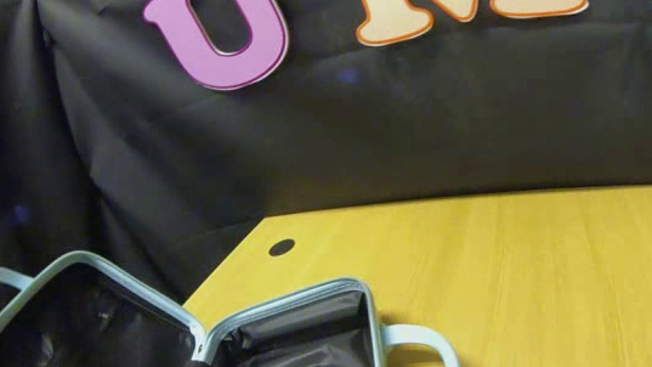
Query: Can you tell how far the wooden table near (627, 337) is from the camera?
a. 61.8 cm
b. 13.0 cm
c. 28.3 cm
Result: c
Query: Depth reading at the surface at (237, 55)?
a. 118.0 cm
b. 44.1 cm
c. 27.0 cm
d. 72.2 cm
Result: d
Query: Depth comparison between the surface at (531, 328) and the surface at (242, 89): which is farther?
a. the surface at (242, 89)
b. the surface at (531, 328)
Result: a
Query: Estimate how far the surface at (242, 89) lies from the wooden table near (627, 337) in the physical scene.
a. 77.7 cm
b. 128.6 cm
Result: a
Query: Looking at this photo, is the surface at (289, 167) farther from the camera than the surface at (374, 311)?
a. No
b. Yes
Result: b
